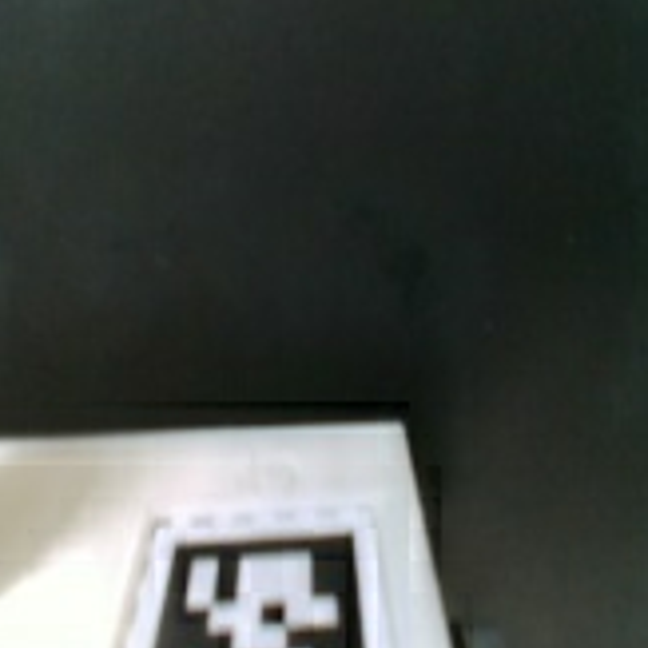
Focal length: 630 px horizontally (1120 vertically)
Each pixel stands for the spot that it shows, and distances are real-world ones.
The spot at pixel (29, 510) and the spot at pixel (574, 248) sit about 0.078 metres from each other.
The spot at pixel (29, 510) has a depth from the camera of 0.076 metres.
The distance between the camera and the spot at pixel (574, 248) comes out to 0.095 metres.
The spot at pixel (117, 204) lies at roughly 0.096 metres from the camera.
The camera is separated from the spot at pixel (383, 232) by 0.095 metres.
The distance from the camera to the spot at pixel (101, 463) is 0.081 metres.
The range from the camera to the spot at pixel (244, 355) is 0.099 metres.
